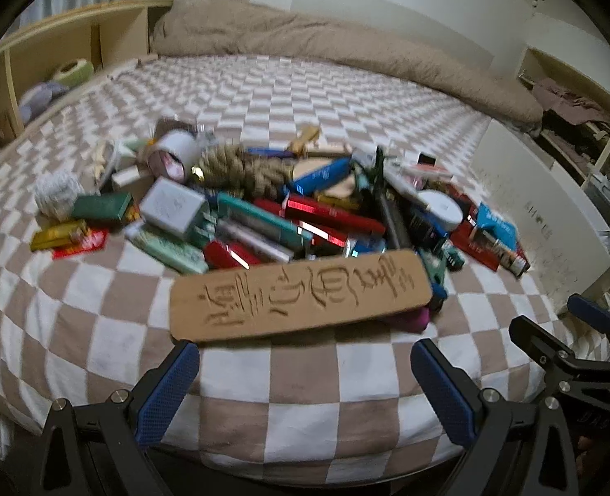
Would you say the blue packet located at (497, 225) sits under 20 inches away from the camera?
Yes
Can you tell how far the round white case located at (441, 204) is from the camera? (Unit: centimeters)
23.9 centimeters
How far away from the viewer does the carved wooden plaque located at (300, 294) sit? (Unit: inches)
5.8 inches
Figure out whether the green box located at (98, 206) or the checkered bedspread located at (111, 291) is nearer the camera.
The checkered bedspread
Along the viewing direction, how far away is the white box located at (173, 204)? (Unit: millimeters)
166 millimeters
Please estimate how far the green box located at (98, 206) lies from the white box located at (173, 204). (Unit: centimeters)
7.9 centimeters
